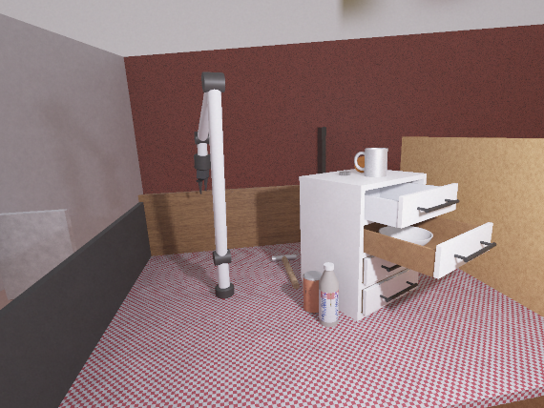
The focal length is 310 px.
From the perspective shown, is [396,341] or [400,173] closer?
[396,341]

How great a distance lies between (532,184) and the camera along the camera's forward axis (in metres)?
0.904

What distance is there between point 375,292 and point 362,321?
9.8cm

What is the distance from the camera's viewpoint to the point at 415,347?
2.615ft

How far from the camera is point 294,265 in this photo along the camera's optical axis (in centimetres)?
133.9

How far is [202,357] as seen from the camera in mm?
807

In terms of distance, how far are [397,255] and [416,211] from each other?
12.7cm

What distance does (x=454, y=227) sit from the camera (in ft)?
3.026

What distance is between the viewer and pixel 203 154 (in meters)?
1.281

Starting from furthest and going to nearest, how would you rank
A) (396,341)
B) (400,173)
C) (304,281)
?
(400,173) → (304,281) → (396,341)

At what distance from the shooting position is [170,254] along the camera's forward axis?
1535 millimetres

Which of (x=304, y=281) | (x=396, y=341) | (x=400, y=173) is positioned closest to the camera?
(x=396, y=341)

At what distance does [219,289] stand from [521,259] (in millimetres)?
1005

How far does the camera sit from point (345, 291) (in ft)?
3.108

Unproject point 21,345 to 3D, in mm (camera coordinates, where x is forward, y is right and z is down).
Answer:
(588, -465, 264)

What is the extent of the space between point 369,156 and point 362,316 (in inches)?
19.71

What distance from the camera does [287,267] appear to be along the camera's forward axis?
1.267 meters

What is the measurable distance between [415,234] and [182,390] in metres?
0.772

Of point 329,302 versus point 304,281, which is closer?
point 329,302

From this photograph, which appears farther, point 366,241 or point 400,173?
point 400,173

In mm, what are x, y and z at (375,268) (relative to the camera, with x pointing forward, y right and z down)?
(911, 312, 195)

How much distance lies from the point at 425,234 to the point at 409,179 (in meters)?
0.178

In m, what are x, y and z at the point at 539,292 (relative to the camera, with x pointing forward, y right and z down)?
(0.899, 0.815, 0.269)
